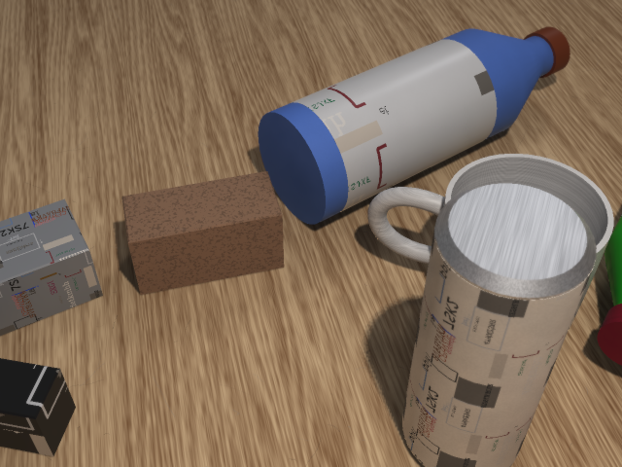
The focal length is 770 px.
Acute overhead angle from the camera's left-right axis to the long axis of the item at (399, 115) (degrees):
35
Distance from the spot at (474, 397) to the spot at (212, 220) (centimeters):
17
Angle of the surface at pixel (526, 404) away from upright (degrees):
0
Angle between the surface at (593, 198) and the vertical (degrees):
0
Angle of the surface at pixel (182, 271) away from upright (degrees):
0
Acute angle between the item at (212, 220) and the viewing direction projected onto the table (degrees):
75
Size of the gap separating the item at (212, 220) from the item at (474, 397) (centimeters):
10
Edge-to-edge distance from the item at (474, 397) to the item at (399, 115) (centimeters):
10
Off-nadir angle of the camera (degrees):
44
